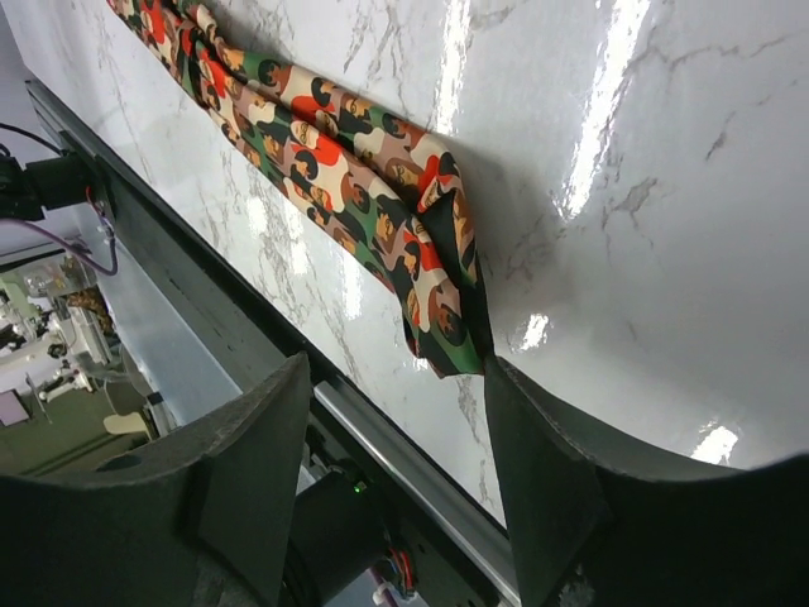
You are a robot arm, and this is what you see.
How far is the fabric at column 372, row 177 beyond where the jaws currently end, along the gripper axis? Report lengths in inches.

Looks like 3.0 inches.

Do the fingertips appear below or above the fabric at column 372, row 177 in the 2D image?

The fingertips appear below the fabric at column 372, row 177 in the 2D image.

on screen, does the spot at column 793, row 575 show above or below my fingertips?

The spot at column 793, row 575 appears below the fingertips in the image.

